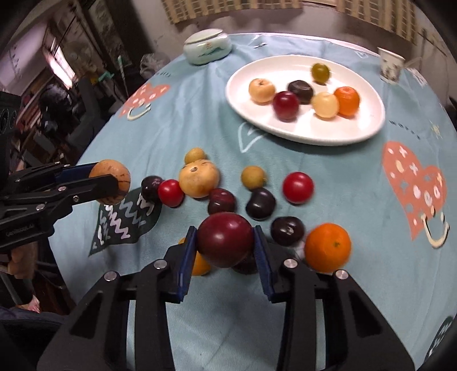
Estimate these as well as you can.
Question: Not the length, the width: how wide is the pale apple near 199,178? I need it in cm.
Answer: 4.5 cm

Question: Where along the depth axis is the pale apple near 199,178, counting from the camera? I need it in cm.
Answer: 17.9 cm

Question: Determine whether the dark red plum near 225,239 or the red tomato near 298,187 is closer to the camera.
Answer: the dark red plum

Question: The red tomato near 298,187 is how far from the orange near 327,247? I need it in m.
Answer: 0.062 m

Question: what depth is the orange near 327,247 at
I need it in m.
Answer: 0.115 m

